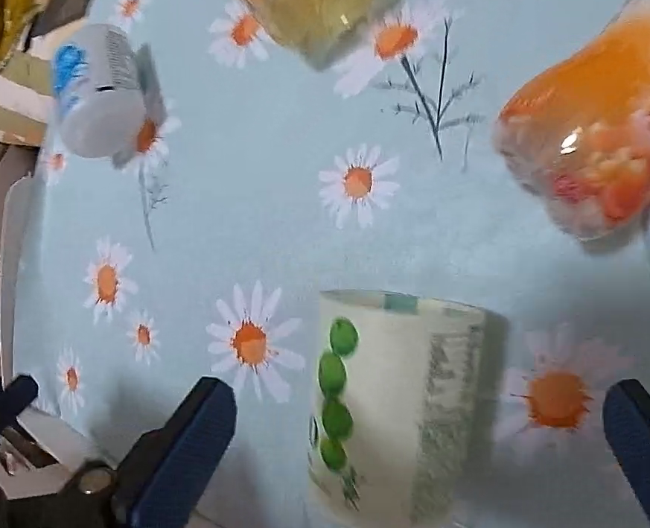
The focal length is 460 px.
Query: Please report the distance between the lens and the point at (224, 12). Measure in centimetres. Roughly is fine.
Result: 26 centimetres.
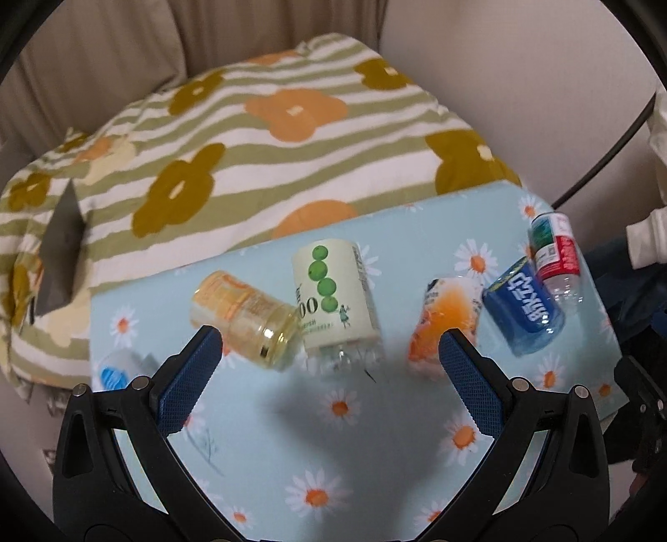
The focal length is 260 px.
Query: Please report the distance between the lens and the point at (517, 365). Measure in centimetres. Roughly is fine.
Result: 21 centimetres.
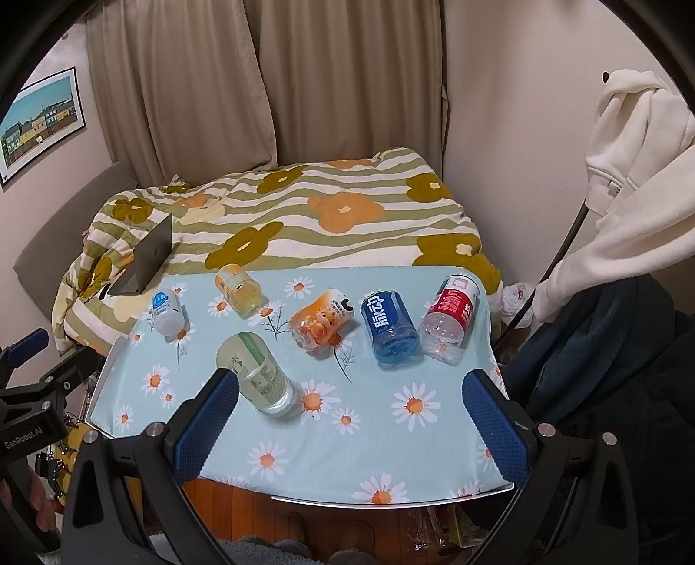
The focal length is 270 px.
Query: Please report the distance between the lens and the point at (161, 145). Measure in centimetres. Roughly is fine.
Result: 125 centimetres.
